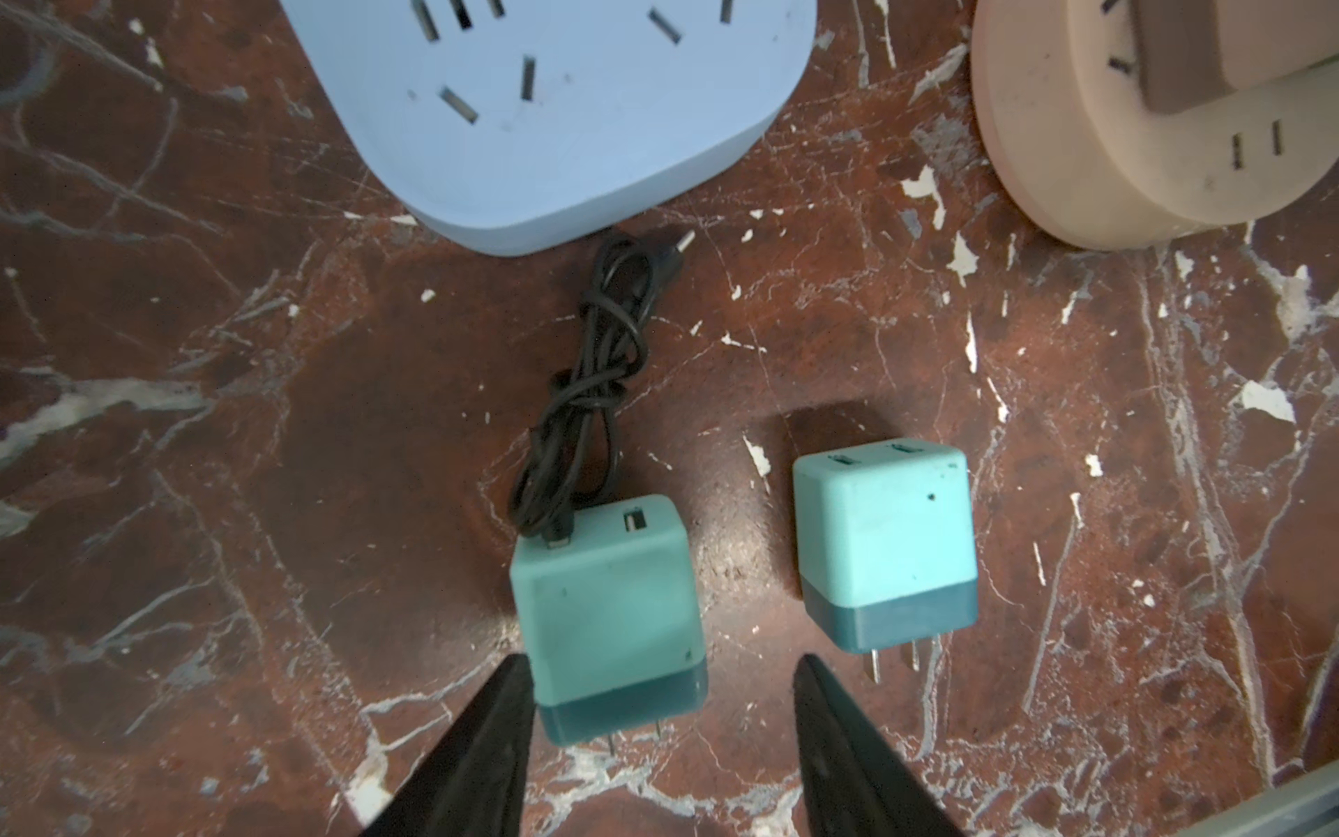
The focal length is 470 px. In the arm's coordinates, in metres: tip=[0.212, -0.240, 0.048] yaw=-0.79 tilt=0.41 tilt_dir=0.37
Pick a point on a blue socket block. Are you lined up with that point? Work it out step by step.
Blue socket block: at (551, 109)
Spot straight below the gripper: (652, 649)
Offset right in the picture ≈ -0.020 m
Offset up in the picture ≈ 0.105 m
Picture right, in the arm's axes = (cos(yaw), sin(yaw)) = (cos(-0.79), sin(-0.79)) = (0.704, -0.710)
Picture up, in the arm's axes = (-sin(yaw), cos(yaw)) = (0.710, 0.704)
Move = offset right × picture right + offset up × picture up = -0.020 × (0.704, -0.710) + 0.105 × (0.710, 0.704) = (0.060, 0.088) m
New position = tip + move = (0.212, -0.240) + (0.060, 0.088) = (0.272, -0.152) m
Distance to move = √(0.060² + 0.088²) = 0.107 m
Lined up (within 0.02 m)? 0.107 ≥ 0.02, so no
